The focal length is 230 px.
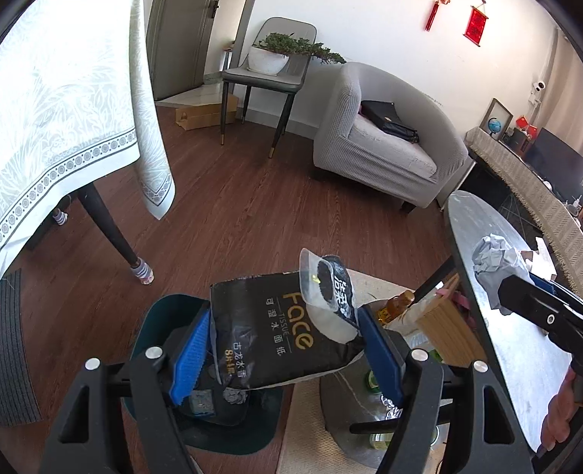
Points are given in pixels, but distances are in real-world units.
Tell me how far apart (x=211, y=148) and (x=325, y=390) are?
4.035 feet

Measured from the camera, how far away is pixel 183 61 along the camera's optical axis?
161.6 cm

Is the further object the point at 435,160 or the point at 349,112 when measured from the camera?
the point at 435,160

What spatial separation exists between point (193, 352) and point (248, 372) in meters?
0.025

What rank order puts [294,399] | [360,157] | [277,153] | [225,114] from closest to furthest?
[294,399]
[360,157]
[225,114]
[277,153]

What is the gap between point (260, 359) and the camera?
9.1 centimetres

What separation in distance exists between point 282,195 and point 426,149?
83.5cm

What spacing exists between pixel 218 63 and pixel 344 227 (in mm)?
2727

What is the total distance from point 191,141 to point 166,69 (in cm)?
115.3

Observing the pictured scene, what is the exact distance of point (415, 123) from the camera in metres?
1.118

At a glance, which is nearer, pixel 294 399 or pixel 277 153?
pixel 294 399

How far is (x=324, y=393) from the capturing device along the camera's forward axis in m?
0.410

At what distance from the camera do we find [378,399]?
416 mm

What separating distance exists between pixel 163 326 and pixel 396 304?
512mm

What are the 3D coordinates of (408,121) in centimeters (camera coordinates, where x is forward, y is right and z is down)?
(114.8, 70.3, -69.6)

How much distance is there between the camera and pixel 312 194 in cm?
110.8

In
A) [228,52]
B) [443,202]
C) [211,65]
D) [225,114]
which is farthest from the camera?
[228,52]

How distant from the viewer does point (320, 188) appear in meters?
1.163

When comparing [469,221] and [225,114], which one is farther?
[225,114]

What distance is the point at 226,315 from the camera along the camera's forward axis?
0.102 metres

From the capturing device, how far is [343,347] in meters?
0.094

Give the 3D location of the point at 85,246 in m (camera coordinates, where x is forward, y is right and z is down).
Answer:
(0.587, -0.727, 0.026)

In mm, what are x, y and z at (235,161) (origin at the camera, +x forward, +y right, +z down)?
(1139, -285, -388)
